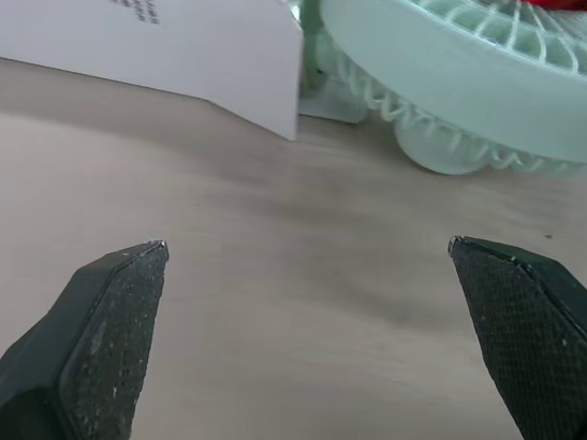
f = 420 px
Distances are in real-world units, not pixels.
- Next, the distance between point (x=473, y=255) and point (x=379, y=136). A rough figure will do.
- 0.15 metres
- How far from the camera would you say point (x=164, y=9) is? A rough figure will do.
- 0.20 metres
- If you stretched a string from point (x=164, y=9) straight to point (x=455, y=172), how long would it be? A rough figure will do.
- 0.16 metres
